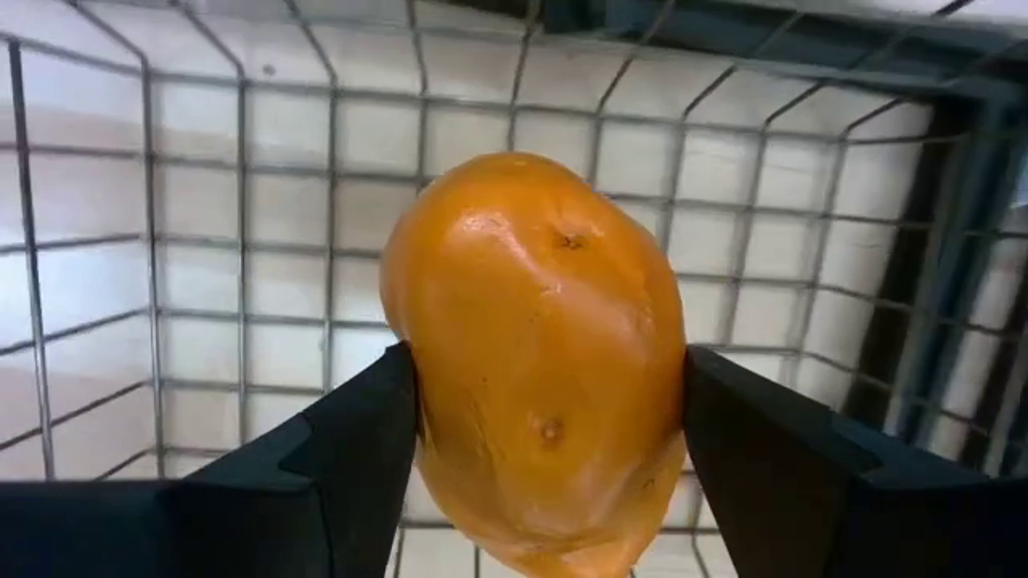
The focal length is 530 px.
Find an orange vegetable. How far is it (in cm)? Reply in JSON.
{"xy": [530, 288], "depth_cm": 9.3}
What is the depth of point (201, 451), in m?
0.188
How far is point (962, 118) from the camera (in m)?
0.175
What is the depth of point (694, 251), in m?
0.187
